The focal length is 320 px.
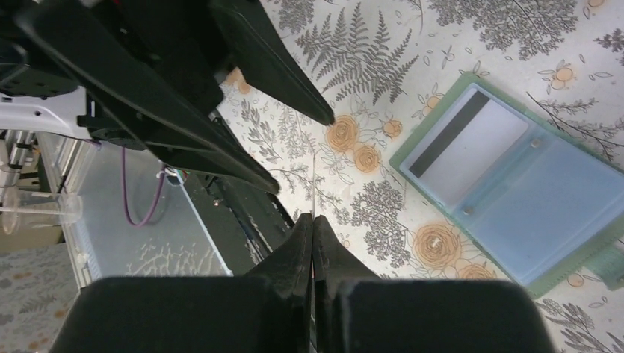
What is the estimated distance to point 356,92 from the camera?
1.112 ft

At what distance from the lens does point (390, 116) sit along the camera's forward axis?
0.314 metres

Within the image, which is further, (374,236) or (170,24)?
(374,236)

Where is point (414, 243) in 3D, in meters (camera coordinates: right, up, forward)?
(0.094, -0.062, 0.294)

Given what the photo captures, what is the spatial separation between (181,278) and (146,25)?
0.541ft

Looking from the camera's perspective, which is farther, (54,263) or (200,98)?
(54,263)

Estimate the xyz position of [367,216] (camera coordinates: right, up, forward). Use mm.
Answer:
(56, -40, 323)

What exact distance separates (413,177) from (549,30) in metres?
0.151

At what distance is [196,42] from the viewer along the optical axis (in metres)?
0.183

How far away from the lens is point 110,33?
0.135m

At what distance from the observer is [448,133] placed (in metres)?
0.271

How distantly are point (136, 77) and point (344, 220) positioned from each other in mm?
243

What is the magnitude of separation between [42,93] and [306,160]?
241 millimetres

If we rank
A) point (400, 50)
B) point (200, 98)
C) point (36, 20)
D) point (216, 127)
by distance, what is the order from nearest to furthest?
point (36, 20) < point (216, 127) < point (200, 98) < point (400, 50)

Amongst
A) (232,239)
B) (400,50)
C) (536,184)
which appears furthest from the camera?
(232,239)

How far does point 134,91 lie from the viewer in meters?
0.142

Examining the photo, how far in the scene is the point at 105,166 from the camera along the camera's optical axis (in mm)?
696

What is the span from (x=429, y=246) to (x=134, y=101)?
251mm

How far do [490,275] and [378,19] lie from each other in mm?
262

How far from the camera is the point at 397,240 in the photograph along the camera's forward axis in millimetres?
304

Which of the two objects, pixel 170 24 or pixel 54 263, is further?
pixel 54 263

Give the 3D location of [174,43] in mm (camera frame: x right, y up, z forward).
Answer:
(-73, 71, 174)

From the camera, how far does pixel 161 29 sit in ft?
0.541
